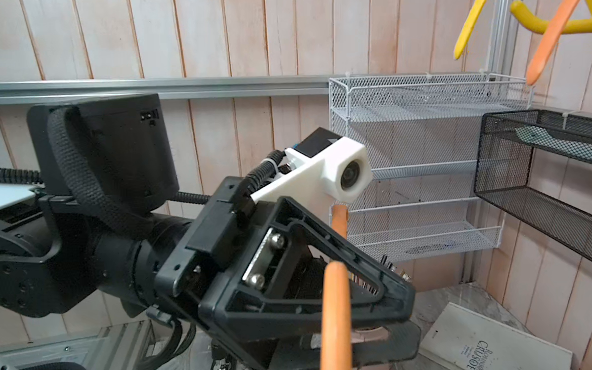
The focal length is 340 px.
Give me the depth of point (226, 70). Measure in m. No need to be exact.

About 0.62m.

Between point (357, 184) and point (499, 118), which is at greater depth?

Point (499, 118) lies farther out.

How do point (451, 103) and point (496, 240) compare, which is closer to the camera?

That would be point (451, 103).

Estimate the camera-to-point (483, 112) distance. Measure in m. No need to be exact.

Roughly 0.54m from the viewpoint.

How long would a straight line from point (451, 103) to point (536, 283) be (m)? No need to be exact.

Best guess: 0.39m.

